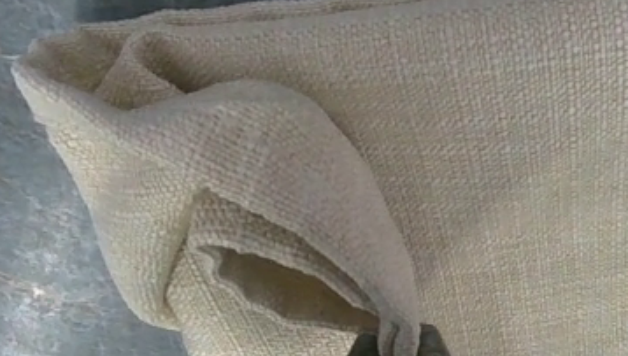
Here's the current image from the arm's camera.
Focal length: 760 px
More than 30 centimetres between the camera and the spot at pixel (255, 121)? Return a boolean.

false

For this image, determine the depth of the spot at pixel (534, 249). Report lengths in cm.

14.7 centimetres

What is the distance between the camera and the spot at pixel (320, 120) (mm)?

125 millimetres

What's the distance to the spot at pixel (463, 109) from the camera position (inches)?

5.1 inches

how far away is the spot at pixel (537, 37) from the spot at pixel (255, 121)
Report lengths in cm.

4.6 centimetres

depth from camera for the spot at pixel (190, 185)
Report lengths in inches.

4.7 inches

